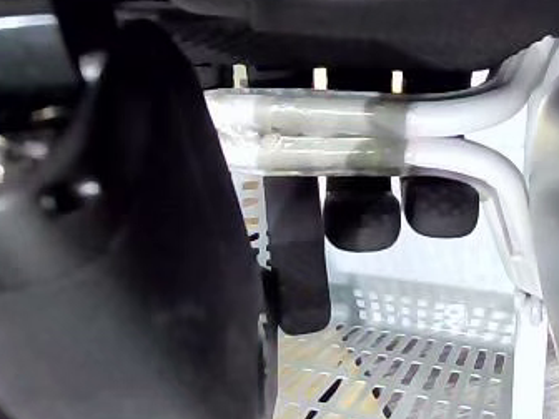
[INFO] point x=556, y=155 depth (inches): 4
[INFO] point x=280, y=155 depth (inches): 3
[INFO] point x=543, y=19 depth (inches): 2
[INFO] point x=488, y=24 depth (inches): 2
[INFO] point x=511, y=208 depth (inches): 4
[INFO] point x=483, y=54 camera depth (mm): 64
